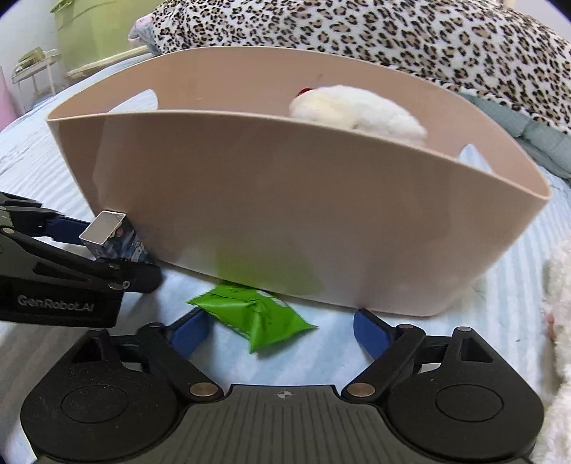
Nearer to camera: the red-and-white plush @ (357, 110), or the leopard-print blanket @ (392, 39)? The red-and-white plush
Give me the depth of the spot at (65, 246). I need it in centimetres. Approx. 17.7 centimetres
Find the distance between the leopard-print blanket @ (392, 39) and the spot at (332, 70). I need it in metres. Approx. 0.337 metres
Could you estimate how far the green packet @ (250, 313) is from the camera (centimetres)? Approx. 12.6 centimetres
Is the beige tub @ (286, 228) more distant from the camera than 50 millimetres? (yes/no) Yes
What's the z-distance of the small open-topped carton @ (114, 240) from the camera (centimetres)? Approx. 12.7 centimetres
